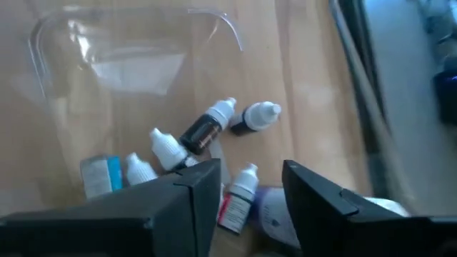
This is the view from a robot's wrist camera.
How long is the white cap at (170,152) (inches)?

about 1.0 in

